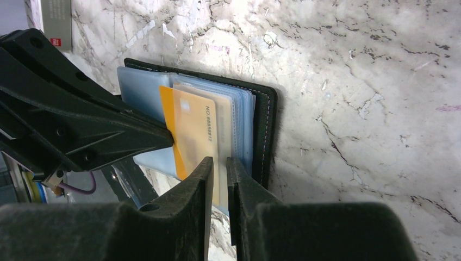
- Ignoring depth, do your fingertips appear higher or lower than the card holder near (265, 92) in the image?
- lower
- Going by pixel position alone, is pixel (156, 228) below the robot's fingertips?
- yes
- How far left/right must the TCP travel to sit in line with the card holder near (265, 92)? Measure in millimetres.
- 25 mm to the right
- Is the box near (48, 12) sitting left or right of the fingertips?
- left
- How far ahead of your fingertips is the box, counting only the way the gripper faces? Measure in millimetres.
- 245 mm
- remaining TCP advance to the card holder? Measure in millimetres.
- 16 mm
